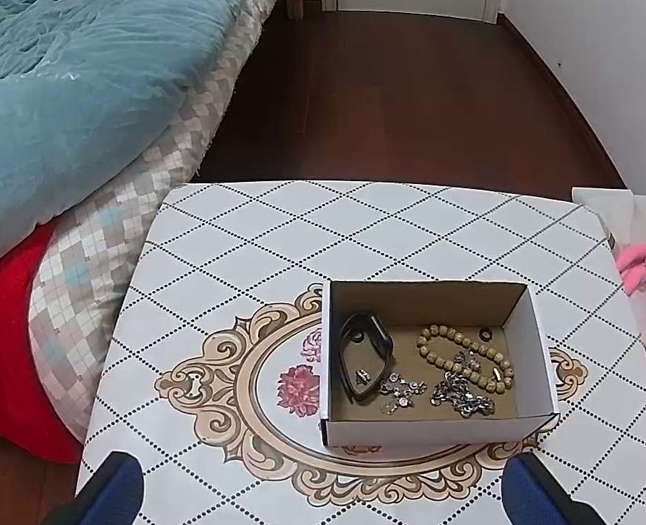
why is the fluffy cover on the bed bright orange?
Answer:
it's not orange, the fluffy cover is light blue.
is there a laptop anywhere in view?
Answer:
no, there's no laptop in view.
distance the blue duvet at (17, 93) and the open cardboard box at (537, 336)
Answer:
It's about 24.5 inches.
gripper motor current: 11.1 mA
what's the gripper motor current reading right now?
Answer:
11.1 mA
Give me the depth of the open cardboard box at (537, 336).
Answer:
It's 12.6 inches away.
Give the depth of the blue duvet at (17, 93) relative to the camera.
Answer:
About 16.5 inches from the camera.
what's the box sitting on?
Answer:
it's on a table with a white cover that has a dotted diamond pattern and an ornate printed frame.
